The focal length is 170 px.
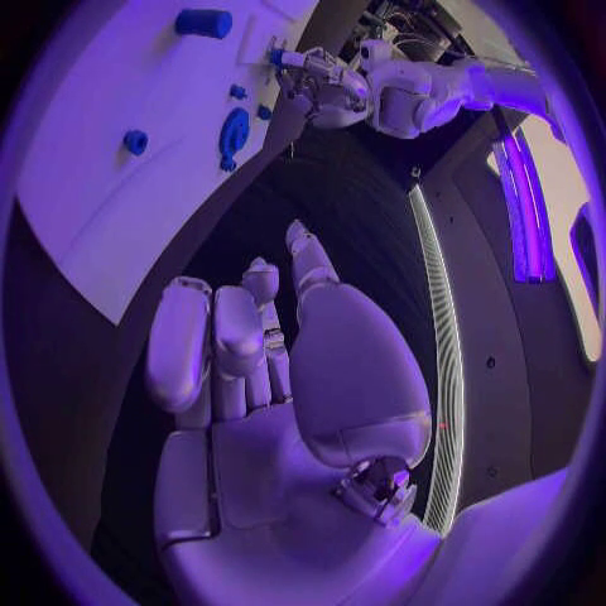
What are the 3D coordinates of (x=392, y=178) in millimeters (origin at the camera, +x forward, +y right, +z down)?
(2237, 1526, -1625)

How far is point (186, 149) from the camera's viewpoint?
0.422 ft

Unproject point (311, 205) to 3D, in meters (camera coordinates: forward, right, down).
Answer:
(1.027, 0.085, -0.508)

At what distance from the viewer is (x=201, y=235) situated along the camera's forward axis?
0.29 meters

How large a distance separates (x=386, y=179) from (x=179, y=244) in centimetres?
274.9

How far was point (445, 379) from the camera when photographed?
0.97 metres

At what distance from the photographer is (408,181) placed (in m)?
2.24

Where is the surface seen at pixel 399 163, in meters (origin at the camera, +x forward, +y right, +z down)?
(2.116, 1.648, -1.820)

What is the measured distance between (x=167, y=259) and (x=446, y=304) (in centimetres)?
185.1

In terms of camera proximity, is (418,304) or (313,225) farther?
(418,304)

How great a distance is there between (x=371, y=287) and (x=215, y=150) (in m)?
1.00

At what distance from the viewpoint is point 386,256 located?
3.980ft

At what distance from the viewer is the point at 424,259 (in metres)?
1.61

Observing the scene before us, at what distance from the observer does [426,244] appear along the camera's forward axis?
168.3 centimetres

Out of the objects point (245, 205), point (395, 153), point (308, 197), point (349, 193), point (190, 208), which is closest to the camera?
point (190, 208)

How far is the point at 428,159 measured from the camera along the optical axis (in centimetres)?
194.0

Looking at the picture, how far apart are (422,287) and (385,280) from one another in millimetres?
603

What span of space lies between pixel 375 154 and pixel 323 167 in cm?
161.2

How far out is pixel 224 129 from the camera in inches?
6.48

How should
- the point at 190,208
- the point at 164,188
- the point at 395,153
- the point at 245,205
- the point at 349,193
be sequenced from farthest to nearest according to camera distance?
the point at 395,153, the point at 349,193, the point at 245,205, the point at 190,208, the point at 164,188

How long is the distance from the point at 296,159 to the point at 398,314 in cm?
120.5

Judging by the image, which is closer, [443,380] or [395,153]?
[443,380]

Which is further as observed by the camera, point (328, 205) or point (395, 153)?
point (395, 153)
